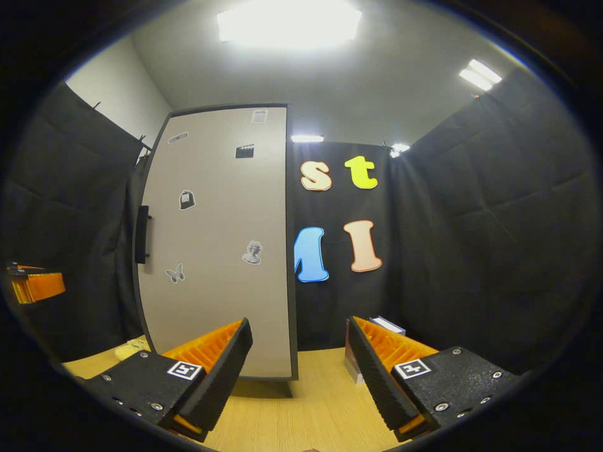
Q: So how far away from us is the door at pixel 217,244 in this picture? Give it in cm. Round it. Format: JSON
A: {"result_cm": 38}
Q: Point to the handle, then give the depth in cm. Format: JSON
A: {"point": [142, 233], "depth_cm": 35}
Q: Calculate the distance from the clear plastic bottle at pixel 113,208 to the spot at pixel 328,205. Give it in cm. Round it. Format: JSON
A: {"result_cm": null}
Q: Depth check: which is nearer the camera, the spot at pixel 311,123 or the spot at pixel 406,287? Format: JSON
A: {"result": "spot at pixel 406,287"}
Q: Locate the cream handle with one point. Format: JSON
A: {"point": null}
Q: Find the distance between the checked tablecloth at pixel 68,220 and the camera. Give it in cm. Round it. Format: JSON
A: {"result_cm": null}
